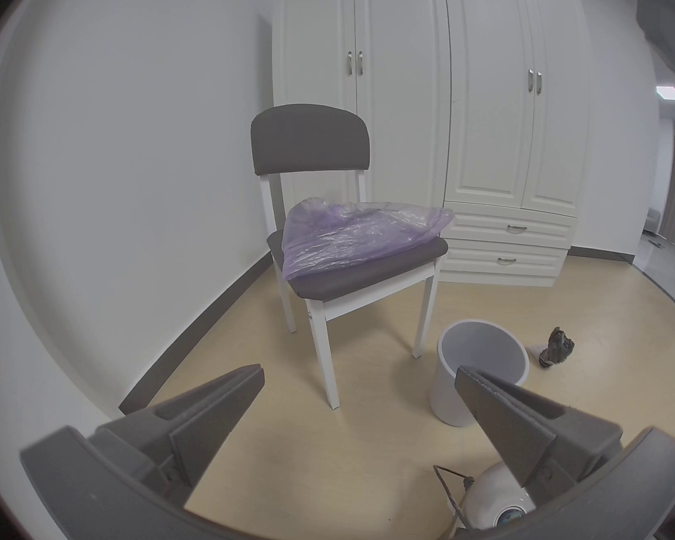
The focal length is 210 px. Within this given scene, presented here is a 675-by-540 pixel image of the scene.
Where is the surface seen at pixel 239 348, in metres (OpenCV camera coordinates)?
(-0.388, 0.306, 0.778)

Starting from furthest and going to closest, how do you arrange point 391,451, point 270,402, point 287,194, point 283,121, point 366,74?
point 287,194 → point 366,74 → point 270,402 → point 283,121 → point 391,451

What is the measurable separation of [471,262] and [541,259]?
42.6 cm

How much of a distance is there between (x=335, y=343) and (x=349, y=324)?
116 millimetres

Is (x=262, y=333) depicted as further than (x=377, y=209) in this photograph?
Yes

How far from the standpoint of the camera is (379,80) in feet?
2.23

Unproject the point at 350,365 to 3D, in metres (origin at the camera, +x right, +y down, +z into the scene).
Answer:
(0.041, 0.326, 0.692)

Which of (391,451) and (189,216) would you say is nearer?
(391,451)

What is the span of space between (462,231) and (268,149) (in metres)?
0.89

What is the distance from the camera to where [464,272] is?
1.02m

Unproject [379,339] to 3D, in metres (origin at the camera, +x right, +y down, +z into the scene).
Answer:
(0.159, 0.266, 0.785)

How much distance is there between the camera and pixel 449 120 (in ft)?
2.26

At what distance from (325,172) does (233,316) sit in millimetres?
800

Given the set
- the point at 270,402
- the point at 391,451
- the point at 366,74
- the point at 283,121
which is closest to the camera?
the point at 391,451

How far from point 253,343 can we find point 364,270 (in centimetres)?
64.2

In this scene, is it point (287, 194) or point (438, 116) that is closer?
point (438, 116)

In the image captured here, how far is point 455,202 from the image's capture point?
0.85m

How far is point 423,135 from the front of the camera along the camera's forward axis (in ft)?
2.47

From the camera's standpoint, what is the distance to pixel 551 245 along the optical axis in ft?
2.58

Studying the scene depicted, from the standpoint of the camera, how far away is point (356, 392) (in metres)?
0.60

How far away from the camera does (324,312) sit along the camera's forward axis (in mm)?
384

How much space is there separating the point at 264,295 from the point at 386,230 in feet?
2.81

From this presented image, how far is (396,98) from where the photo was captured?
2.309ft
